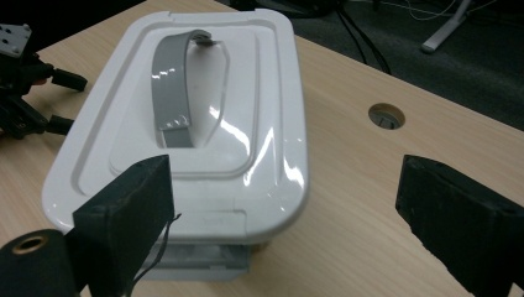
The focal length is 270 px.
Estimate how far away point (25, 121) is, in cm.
30.8
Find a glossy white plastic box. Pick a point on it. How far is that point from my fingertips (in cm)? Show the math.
Where the fingertips would meet: at (282, 164), depth ≈ 11.2 cm
Glossy white plastic box: at (241, 177), depth ≈ 17.0 cm
Ahead = object depth − fingertip depth = 17.0 − 11.2 = 5.8 cm
Right of the fingertips ≈ -2.1 cm
Down from the fingertips ≈ 1.2 cm
Straight-line distance = √(ahead² + right² + down²) = √(5.8² + (-2.1)² + 1.2²) = 6.3 cm
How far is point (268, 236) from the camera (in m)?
0.15
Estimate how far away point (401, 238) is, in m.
0.27
